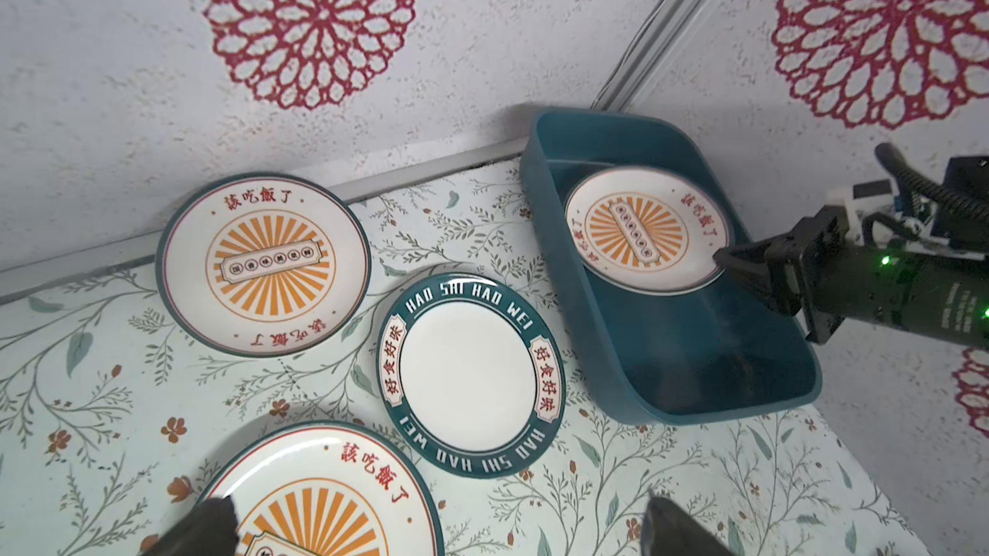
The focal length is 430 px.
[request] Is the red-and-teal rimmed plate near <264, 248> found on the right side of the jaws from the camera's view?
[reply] Nope
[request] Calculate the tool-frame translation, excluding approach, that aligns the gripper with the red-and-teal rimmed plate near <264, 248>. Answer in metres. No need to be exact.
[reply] Left 0.16 m, down 0.07 m
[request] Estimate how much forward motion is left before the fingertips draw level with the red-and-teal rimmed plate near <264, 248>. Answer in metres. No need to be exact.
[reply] 0.31 m
